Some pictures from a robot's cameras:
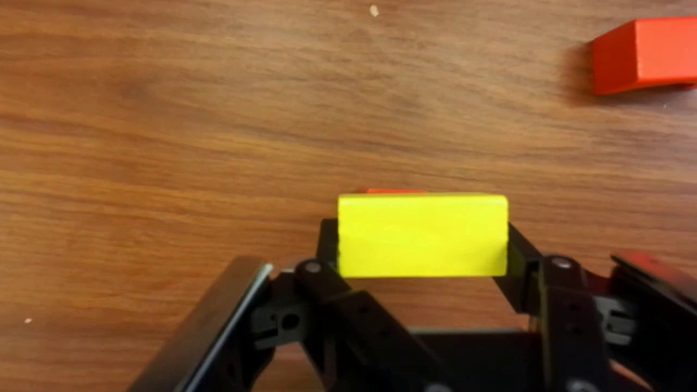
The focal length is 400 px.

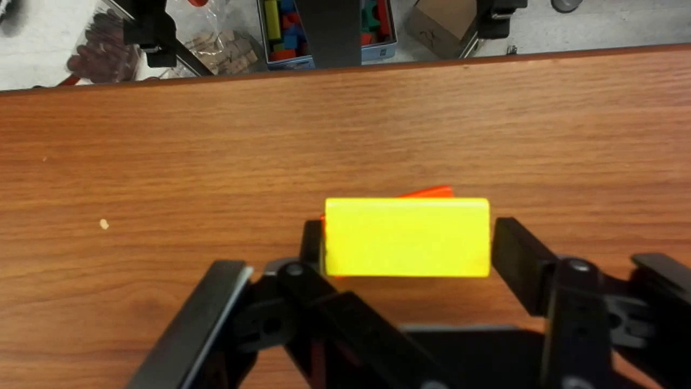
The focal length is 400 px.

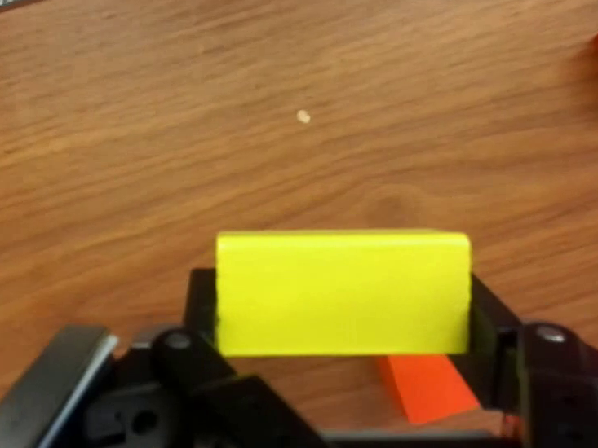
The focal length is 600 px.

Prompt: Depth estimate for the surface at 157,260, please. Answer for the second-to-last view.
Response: 214 mm.

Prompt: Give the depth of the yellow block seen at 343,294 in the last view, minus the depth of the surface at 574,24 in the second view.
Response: -807 mm.

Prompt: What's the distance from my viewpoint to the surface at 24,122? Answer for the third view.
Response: 230 mm.

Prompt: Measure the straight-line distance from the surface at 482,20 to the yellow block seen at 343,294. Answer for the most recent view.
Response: 155 mm.

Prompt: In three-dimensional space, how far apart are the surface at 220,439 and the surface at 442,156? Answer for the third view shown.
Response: 182 mm.

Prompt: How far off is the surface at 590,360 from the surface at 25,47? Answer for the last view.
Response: 218 mm.

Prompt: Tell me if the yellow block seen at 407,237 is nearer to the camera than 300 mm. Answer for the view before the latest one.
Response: Yes.

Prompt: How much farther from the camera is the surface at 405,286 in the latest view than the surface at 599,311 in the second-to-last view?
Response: 50 mm.

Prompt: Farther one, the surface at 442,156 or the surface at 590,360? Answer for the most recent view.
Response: The surface at 442,156.

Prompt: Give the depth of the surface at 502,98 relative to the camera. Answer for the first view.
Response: 214 mm.

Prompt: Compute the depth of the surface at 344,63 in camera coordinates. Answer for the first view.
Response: 207 mm.

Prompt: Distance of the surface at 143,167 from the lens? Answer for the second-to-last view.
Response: 215 mm.

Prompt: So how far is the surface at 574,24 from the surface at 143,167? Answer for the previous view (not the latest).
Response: 1061 mm.

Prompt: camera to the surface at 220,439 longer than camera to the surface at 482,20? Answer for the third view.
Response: No.

